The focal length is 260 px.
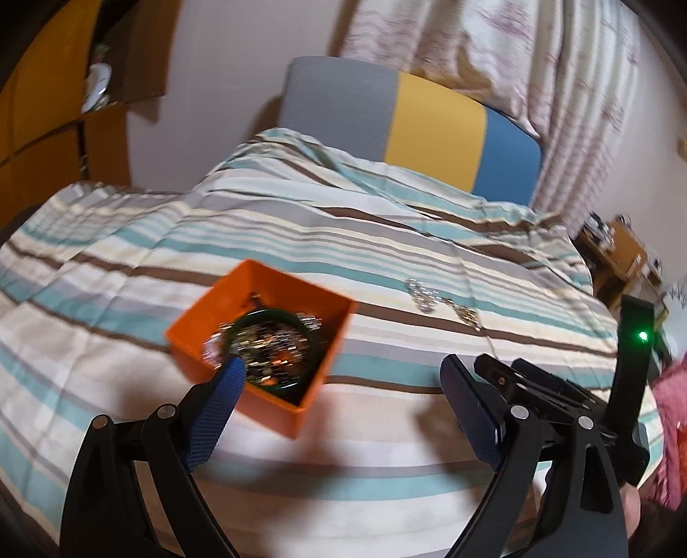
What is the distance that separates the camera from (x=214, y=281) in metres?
0.25

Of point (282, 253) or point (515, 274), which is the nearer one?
point (282, 253)

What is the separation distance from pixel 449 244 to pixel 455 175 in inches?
24.31

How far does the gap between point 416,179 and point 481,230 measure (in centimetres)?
30.7

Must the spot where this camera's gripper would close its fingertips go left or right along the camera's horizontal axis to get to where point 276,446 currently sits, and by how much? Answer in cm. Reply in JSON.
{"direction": "left", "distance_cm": 4.6}

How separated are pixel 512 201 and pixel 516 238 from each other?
0.25 m

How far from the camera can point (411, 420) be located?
19.2cm

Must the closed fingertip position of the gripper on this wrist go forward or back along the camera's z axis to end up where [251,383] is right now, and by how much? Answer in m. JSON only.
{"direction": "forward", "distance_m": 0.046}

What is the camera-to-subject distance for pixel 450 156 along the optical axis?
842 millimetres

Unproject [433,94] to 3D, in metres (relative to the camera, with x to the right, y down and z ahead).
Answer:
(0.332, -0.709, 0.741)

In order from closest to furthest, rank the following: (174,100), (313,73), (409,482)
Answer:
(409,482) < (313,73) < (174,100)

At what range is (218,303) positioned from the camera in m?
0.19

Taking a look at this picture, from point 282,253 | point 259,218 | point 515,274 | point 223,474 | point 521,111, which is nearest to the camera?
point 223,474

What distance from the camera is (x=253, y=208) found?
364 mm

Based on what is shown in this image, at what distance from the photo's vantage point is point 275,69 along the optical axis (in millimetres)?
833

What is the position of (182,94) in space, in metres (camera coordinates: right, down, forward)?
(-0.776, -0.932, 0.838)

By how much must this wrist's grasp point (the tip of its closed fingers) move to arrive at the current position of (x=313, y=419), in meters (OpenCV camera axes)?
(-0.022, 0.062, 0.046)

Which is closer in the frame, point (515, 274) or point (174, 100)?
point (515, 274)

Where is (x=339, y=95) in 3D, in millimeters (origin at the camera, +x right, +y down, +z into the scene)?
(-12, -639, 716)

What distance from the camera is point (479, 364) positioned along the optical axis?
0.19m

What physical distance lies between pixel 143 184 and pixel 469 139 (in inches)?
65.72

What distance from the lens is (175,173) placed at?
3.670 ft

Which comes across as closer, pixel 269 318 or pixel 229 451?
pixel 229 451

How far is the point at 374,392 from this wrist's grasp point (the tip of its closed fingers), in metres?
0.09

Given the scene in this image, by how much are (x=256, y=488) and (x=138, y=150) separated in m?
1.64

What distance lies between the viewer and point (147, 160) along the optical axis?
1036 millimetres

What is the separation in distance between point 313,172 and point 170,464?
651 mm
